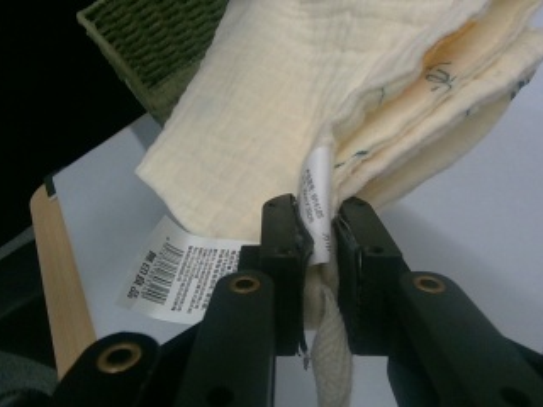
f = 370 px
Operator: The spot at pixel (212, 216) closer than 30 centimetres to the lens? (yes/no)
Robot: Yes.
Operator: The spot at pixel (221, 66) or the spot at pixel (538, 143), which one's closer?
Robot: The spot at pixel (221, 66).
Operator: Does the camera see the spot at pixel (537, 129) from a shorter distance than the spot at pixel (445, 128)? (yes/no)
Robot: No.
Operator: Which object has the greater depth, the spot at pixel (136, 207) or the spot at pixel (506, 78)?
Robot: The spot at pixel (136, 207).
